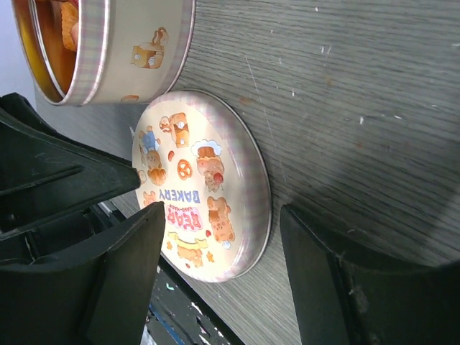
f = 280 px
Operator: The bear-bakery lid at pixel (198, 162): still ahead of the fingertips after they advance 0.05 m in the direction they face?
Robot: No
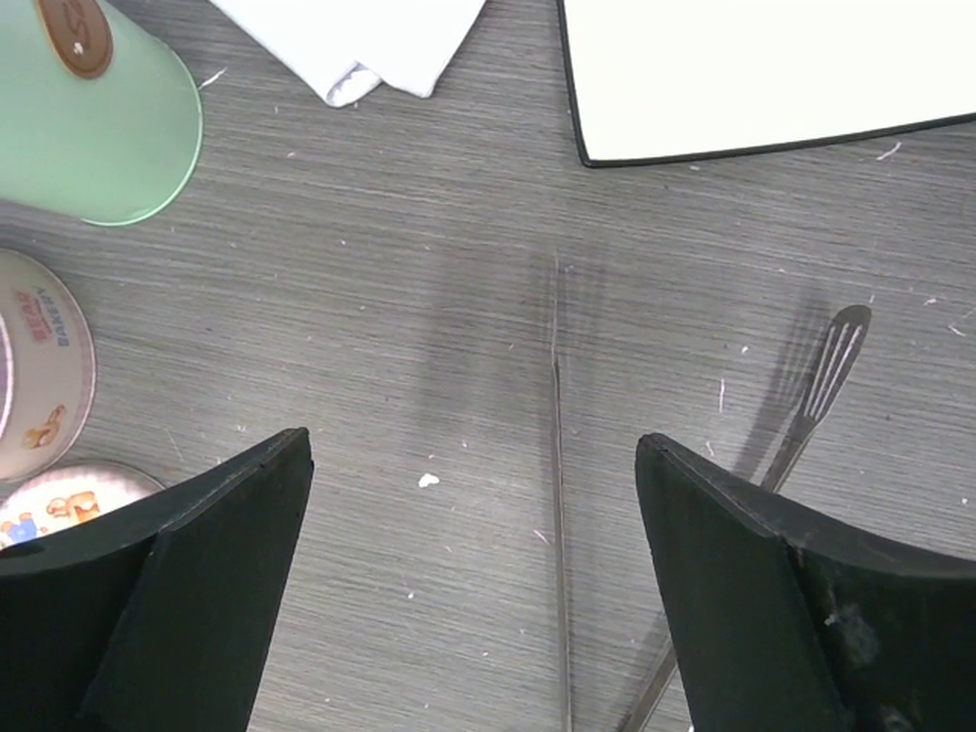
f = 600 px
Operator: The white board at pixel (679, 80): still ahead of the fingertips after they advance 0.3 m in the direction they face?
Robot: No
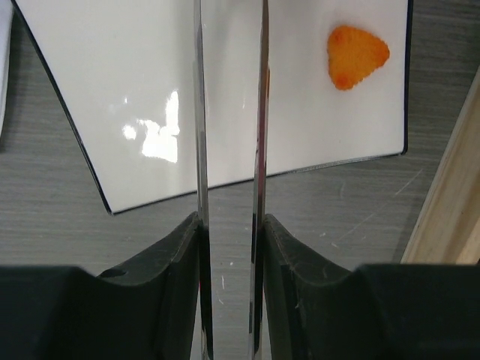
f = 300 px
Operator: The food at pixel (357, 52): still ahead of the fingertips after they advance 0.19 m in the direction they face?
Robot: No
